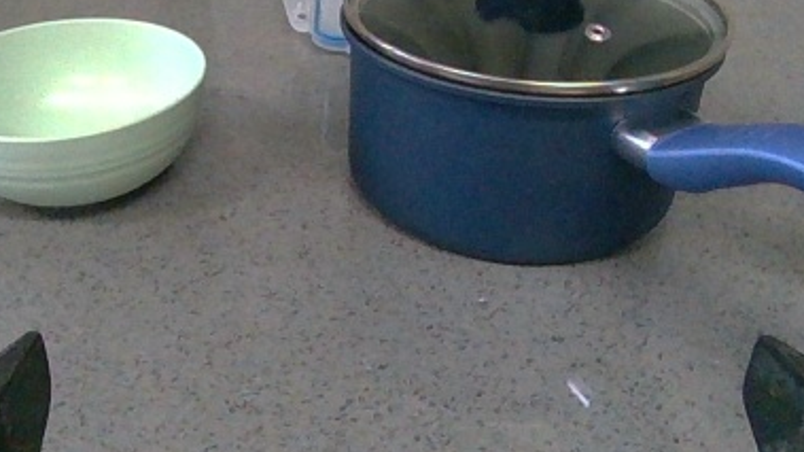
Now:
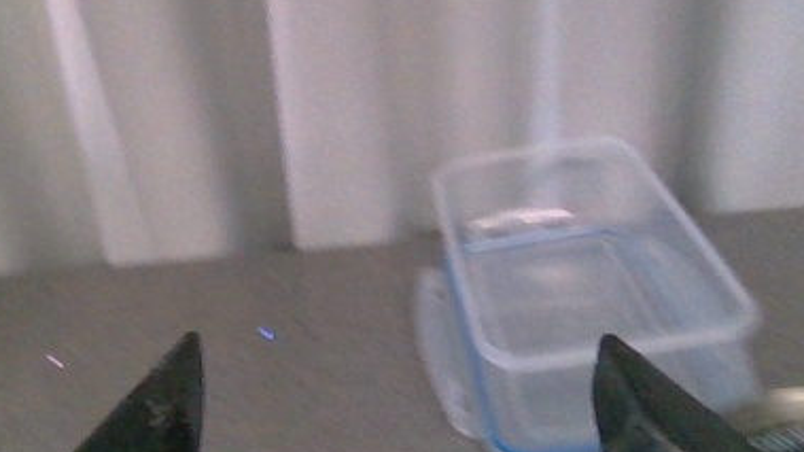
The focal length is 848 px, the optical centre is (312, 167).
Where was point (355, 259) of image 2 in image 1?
out of view
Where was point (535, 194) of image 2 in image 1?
out of view
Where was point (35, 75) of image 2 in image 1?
out of view
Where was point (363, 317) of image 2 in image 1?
out of view
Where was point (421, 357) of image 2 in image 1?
out of view
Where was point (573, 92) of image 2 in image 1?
out of view
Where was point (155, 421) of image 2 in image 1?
on the gripper
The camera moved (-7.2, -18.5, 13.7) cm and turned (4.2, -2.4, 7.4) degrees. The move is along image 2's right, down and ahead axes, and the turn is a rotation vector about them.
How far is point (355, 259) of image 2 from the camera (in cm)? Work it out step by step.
In image 1: out of view, so can't triangulate
Depth ≈ 58.3 cm
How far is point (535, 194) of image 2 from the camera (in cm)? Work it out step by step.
In image 1: out of view, so can't triangulate
Depth ≈ 59.4 cm
